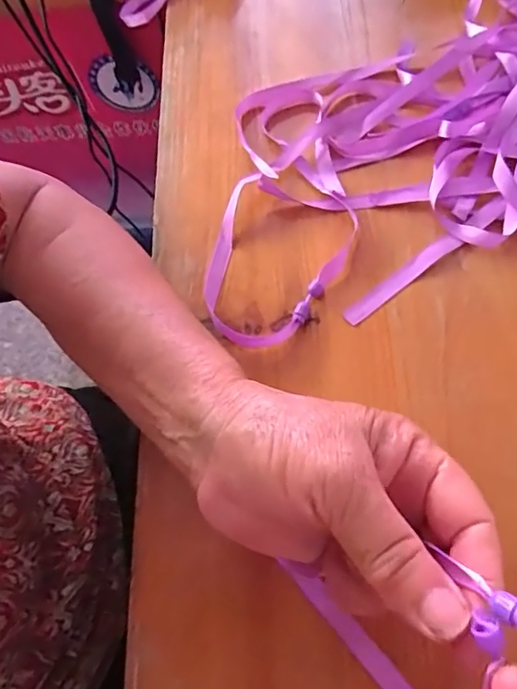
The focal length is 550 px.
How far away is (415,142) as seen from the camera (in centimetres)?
34.2

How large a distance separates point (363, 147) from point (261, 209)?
0.259 feet

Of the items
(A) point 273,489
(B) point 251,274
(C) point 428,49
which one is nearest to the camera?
(A) point 273,489

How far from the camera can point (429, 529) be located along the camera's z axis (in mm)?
189

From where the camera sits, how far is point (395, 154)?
345 mm

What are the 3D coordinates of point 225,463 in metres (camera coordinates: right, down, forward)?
(-0.011, 0.044, 0.206)

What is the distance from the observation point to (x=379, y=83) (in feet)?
1.21

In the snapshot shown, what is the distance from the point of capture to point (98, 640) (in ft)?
1.27

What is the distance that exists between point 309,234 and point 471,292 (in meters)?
0.10

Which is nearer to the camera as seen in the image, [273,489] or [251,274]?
[273,489]

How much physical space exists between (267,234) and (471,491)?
0.21 meters

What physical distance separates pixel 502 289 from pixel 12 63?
70.1 cm

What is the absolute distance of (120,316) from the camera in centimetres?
26.9

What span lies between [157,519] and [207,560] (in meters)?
0.03

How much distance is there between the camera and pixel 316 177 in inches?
13.69

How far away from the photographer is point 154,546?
0.28 meters

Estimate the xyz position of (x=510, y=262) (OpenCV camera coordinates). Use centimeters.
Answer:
(14.5, -4.7, 30.0)

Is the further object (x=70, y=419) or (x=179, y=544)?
(x=70, y=419)

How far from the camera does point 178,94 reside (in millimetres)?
417

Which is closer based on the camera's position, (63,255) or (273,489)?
(273,489)

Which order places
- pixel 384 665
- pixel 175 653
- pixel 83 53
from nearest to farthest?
pixel 384 665, pixel 175 653, pixel 83 53

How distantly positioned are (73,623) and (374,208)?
1.056 feet

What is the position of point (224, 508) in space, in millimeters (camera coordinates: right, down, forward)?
(-12, 64, 220)
